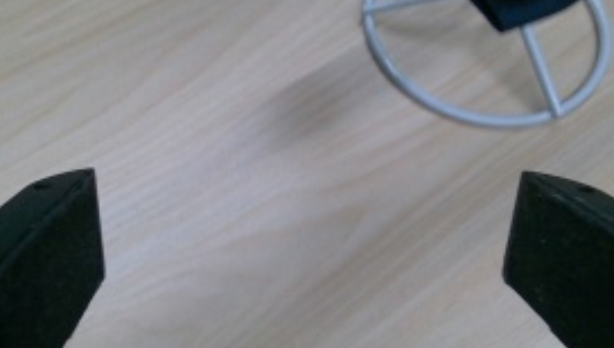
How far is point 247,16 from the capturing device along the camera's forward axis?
28.1 centimetres

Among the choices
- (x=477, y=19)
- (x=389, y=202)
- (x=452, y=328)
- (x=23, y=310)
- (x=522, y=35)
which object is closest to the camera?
(x=23, y=310)

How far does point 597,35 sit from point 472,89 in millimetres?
84

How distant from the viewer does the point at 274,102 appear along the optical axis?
0.853 ft

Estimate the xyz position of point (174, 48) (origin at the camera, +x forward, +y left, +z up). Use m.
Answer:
(0.269, 0.073, 0.069)

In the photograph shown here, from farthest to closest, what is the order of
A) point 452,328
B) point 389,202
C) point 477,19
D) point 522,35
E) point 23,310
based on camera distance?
point 477,19
point 522,35
point 389,202
point 452,328
point 23,310

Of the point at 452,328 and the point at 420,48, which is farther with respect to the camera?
the point at 420,48

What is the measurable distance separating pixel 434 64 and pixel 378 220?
9.7 cm

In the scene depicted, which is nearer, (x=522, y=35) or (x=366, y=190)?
(x=366, y=190)

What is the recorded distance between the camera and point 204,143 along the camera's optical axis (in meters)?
0.248

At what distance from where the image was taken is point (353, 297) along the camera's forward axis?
0.223 m

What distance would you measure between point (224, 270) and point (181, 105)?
0.091 meters

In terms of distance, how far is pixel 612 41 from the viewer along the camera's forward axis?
291 mm

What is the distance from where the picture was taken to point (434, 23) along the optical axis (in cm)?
28.7

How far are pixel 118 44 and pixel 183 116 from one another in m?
0.060

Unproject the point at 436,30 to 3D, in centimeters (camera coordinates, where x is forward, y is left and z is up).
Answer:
(28.5, -7.2, 8.1)

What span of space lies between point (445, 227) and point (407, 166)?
0.035 m

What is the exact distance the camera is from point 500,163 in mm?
256

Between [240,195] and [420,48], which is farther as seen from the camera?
[420,48]

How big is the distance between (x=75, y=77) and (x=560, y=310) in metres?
0.251

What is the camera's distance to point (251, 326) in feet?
0.702

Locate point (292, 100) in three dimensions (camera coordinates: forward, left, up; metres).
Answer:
(0.261, 0.008, 0.039)

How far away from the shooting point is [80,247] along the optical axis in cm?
8.7
